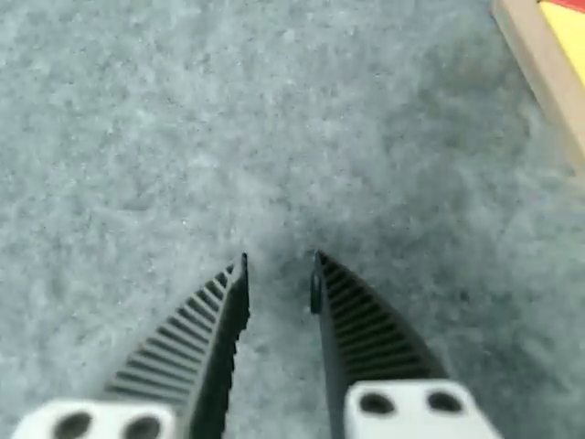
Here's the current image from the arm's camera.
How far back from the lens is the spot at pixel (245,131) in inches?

Judging by eye, the spot at pixel (245,131) is 5.9 inches from the camera.

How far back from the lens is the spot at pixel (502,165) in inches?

Judging by eye, the spot at pixel (502,165) is 5.4 inches from the camera.

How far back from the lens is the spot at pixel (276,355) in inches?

Judging by eye, the spot at pixel (276,355) is 5.4 inches from the camera.

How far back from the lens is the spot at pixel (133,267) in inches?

Judging by eye, the spot at pixel (133,267) is 5.8 inches from the camera.

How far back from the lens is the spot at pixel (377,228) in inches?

Judging by eye, the spot at pixel (377,228) is 5.4 inches from the camera.

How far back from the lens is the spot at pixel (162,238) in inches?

Judging by eye, the spot at pixel (162,238) is 5.8 inches from the camera.

